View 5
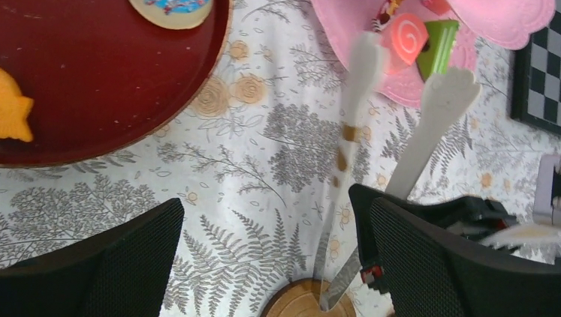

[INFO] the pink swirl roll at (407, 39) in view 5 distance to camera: 35 centimetres
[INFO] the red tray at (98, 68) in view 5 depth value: 26 centimetres
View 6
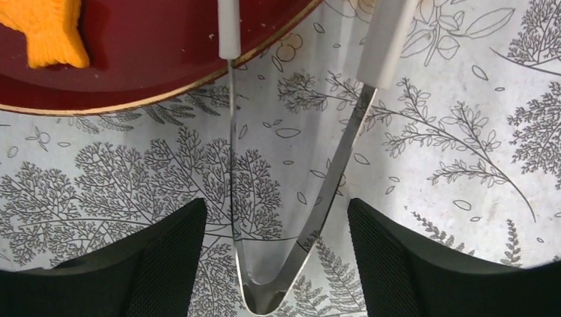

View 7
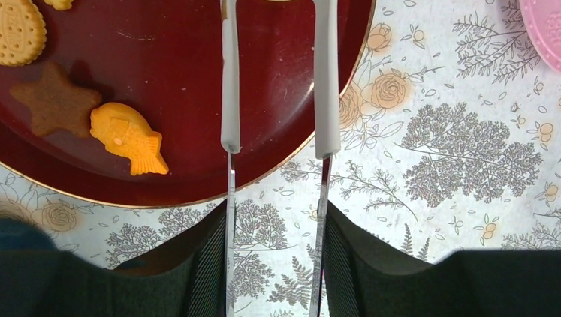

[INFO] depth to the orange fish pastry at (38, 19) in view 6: 14 centimetres
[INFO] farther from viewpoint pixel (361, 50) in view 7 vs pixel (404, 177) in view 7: pixel (404, 177) in view 7
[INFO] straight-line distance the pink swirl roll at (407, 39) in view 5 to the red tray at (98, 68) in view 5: 30 centimetres
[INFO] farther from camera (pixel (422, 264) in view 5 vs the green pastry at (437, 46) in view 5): the green pastry at (437, 46) in view 5
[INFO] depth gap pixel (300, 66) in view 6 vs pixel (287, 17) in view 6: 2 centimetres
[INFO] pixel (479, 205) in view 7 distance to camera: 28 centimetres
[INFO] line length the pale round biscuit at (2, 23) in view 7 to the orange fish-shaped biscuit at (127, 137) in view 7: 10 centimetres
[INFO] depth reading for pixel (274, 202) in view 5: 32 centimetres
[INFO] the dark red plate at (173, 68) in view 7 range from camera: 23 centimetres
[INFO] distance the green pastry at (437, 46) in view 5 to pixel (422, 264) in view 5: 34 centimetres
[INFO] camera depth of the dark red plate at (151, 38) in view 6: 15 centimetres
